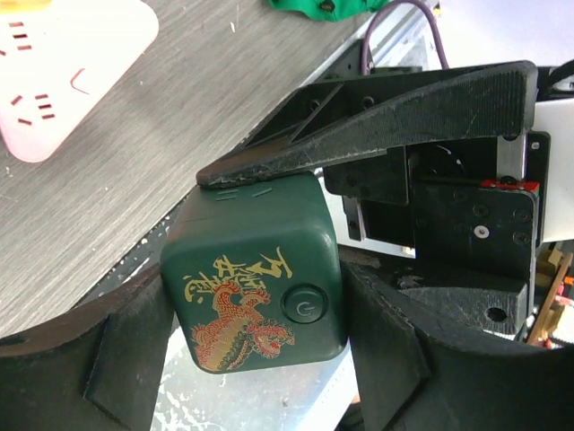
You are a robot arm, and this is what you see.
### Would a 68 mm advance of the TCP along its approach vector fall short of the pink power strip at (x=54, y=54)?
Yes.

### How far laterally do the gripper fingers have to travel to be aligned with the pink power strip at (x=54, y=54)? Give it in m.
About 0.128 m to the left.

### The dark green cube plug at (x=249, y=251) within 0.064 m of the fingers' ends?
Yes.

